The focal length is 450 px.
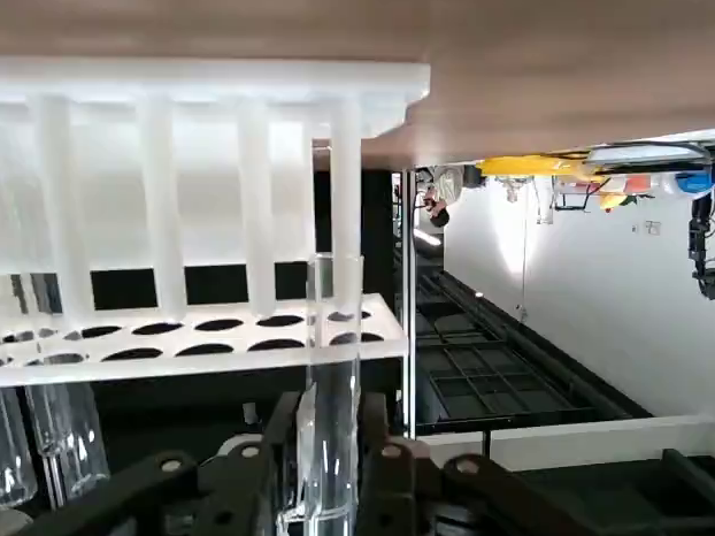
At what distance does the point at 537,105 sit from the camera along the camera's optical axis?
210mm

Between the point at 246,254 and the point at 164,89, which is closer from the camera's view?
the point at 164,89

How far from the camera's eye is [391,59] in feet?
0.412

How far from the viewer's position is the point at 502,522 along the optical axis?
0.086 metres

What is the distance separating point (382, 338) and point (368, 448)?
0.073 metres

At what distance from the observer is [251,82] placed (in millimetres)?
122

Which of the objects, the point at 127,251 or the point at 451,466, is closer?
the point at 451,466

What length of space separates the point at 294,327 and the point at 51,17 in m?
0.141

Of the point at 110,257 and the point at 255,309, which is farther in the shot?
the point at 110,257

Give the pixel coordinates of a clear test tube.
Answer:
(330,369)

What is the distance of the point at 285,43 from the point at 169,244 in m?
0.069

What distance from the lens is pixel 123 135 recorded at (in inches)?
6.61

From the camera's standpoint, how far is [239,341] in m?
0.185

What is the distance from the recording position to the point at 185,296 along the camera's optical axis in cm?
14.2

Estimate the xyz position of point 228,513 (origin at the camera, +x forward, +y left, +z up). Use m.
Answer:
(0.080, 0.023, -0.044)

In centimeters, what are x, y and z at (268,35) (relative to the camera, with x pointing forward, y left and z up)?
(10.2, 2.0, 5.3)

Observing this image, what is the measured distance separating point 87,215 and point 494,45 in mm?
157

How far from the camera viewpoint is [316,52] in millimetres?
118
